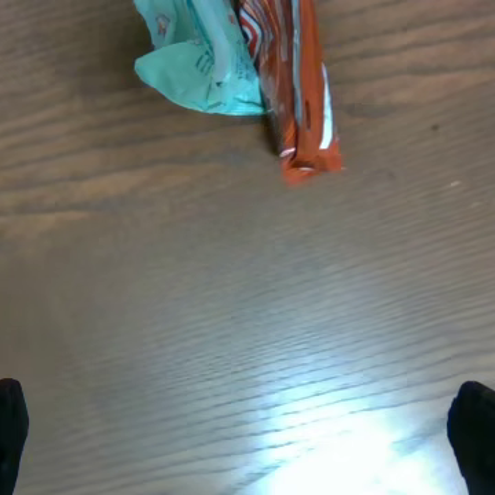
Query: Where along the depth axis is the pale green packet at (198, 68), counting from the camera?
Result: Roughly 22.5 cm
Query: Which way should the end effector shift to line up with the orange-brown snack packet at (305, 139), left or right?
Result: Right
Query: What is the depth value of the orange-brown snack packet at (305, 139)?
Result: Roughly 23.7 cm
Query: In the image from the wrist camera, what shift lines the gripper up on the pale green packet at (198, 68)?
Result: Left by 1.7 cm, then up by 5.5 cm
